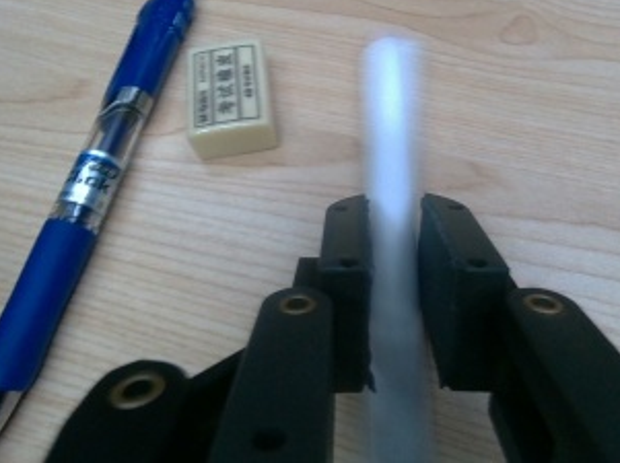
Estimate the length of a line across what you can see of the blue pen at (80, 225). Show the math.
Physical span: about 1.2 cm
Opposite edges: (52, 212), (98, 234)
Apparent span = sqrt((98 - 52)^2 + (234 - 212)^2) = 51 px
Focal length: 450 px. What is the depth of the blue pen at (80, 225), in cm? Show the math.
Distance from the camera = focal length * physical span / apparent span = 450 * 1.2 / 51 = 10.6 cm
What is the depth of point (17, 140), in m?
0.13
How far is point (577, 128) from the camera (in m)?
0.13
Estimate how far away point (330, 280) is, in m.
0.07
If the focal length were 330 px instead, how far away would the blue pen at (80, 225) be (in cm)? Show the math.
Distance from the camera = focal length * physical span / apparent span = 330 * 1.2 / 51 = 7.8 cm
